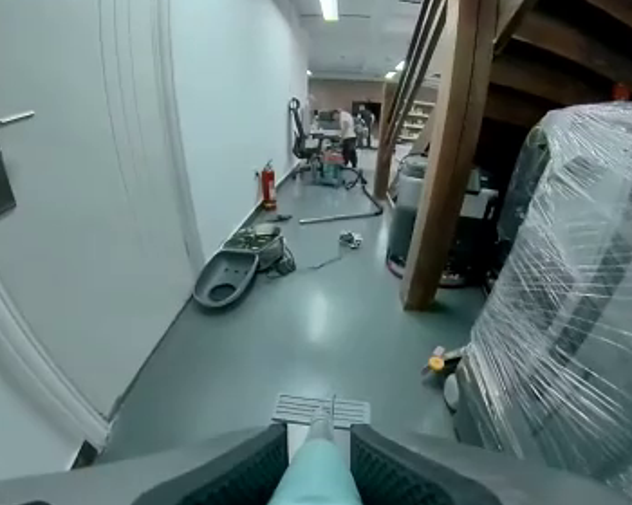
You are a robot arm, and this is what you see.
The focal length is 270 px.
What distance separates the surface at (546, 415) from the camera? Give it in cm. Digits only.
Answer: 49
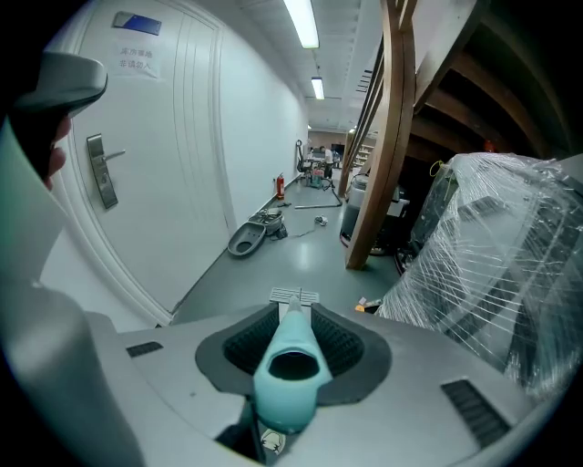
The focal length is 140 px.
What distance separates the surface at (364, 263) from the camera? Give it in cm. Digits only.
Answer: 131
